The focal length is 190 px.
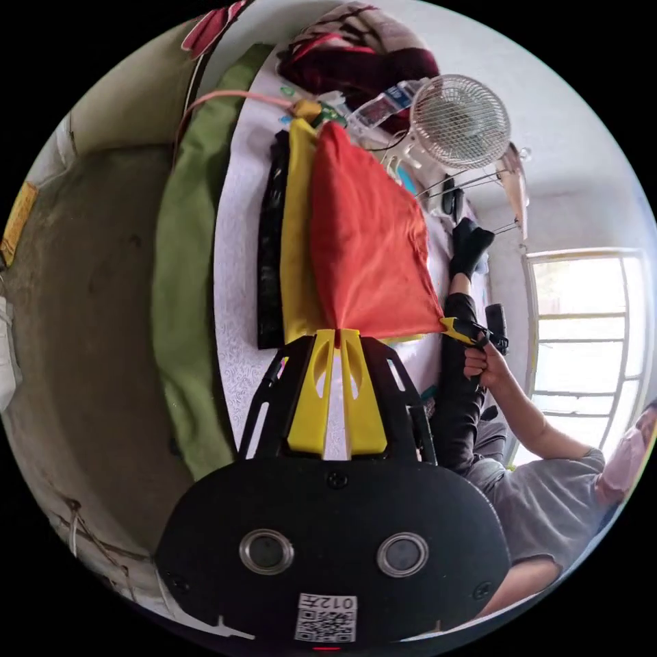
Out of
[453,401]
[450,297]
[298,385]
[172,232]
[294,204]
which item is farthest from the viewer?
[450,297]

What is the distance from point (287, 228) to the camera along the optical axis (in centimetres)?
21.0

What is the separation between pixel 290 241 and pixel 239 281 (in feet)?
0.253

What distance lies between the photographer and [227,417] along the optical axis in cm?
19.2

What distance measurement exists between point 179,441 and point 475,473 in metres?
0.653

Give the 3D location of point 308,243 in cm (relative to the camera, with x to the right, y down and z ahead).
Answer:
(-2.9, -11.1, 22.5)

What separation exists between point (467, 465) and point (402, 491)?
0.590 meters

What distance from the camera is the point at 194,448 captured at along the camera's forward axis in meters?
0.163

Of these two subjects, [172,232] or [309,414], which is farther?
[172,232]

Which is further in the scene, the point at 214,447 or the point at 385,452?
the point at 214,447

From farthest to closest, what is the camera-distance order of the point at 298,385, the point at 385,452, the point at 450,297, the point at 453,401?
the point at 450,297 > the point at 453,401 > the point at 298,385 > the point at 385,452

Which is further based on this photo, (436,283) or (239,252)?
(436,283)

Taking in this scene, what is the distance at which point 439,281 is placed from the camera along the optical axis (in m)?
0.597

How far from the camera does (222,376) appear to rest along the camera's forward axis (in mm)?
189

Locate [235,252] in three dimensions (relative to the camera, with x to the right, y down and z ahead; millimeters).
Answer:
(-113, -94, 197)

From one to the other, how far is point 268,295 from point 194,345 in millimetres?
99

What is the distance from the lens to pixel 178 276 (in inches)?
6.28

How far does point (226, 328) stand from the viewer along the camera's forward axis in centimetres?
19.4

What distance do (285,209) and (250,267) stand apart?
0.279 feet

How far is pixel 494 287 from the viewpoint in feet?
4.985

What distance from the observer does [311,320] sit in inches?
8.83

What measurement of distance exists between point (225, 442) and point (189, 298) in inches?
6.66

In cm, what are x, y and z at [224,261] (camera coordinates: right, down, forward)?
(-12.2, -8.2, 19.0)
